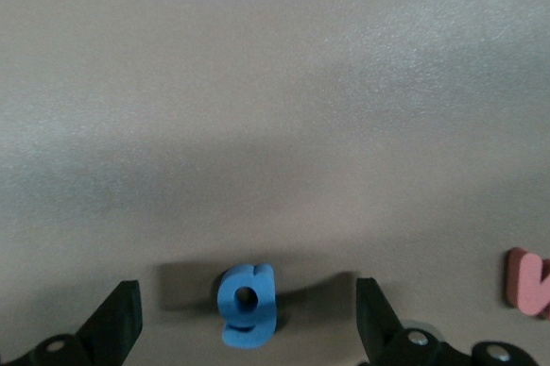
1. Give me the depth of the red-orange letter located at (540, 288). [centimetres] Round it.
15 centimeters
2. Looking down from my wrist, is the red-orange letter located at (540, 288) off to my left?
nope
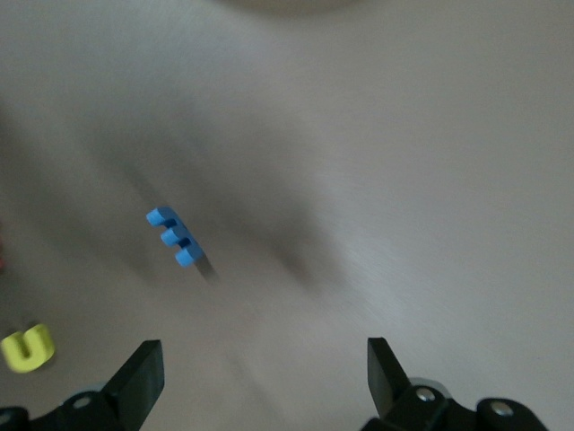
3. Give me the depth of the on-edge letter located at (177, 239). [centimetres] Round it.
19 centimeters
4. Looking down from my wrist, is the on-edge letter located at (177, 239) off to my left?
yep
